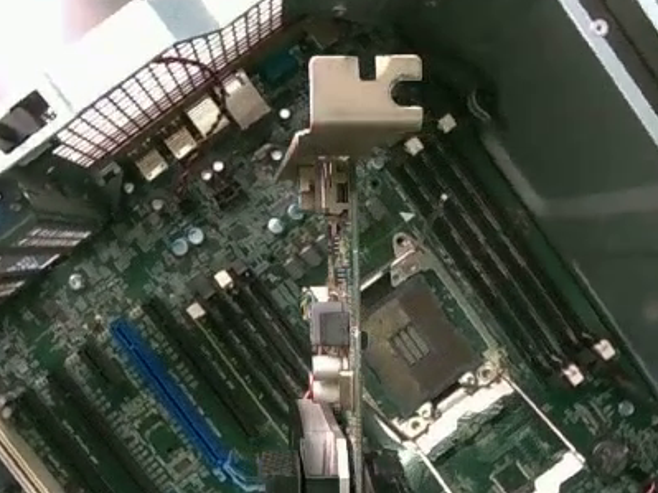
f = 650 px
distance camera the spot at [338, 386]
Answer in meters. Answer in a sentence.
The depth of the spot at [338, 386] is 0.156 meters.
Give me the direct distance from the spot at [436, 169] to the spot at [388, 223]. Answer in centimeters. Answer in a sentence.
The spot at [436, 169] and the spot at [388, 223] are 3.8 centimeters apart.
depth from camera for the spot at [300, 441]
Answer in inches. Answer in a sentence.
Measured from the camera, the spot at [300, 441] is 5.8 inches away.
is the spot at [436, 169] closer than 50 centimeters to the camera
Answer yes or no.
yes
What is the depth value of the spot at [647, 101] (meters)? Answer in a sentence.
Along the camera's viewing axis, the spot at [647, 101] is 0.201 meters out.
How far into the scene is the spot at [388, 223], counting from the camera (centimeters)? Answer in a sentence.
The spot at [388, 223] has a depth from the camera of 34.4 centimeters.
